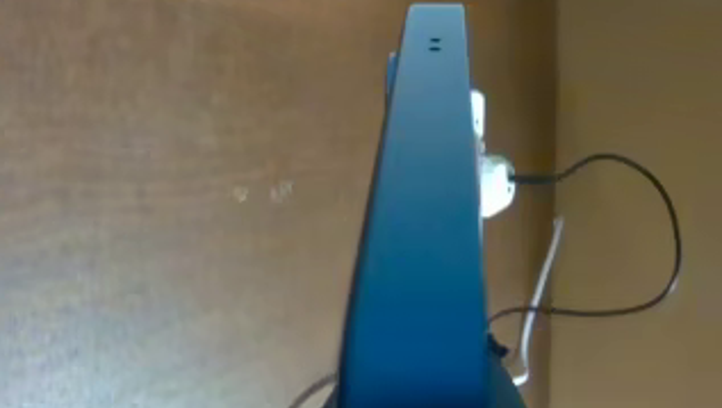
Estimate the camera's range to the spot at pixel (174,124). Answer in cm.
About 36.5 centimetres.
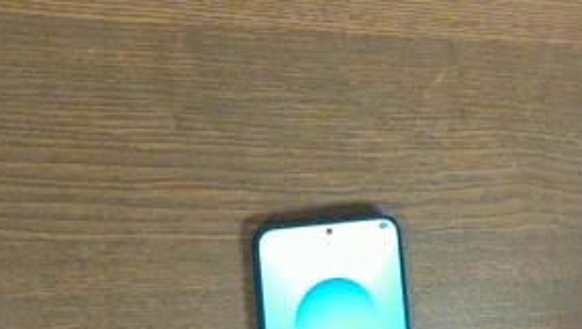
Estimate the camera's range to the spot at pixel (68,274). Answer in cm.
About 30.1 centimetres.
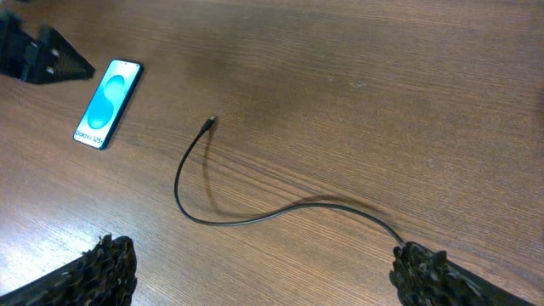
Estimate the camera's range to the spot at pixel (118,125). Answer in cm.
About 45.3 centimetres.
